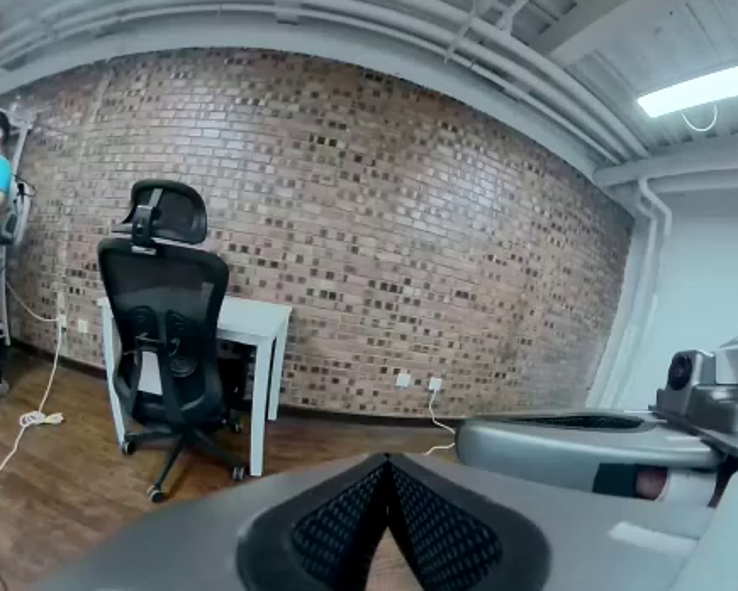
the spot at (565,250) depth value: 1.77 m.
depth of the spot at (443,258): 1.63 m.
estimated depth of the spot at (401,401): 1.70 m.
the spot at (455,95) or the spot at (609,294) nearer camera: The spot at (455,95).
the spot at (542,394) z distance from camera: 1.91 m.
camera range to the spot at (443,294): 1.66 m.
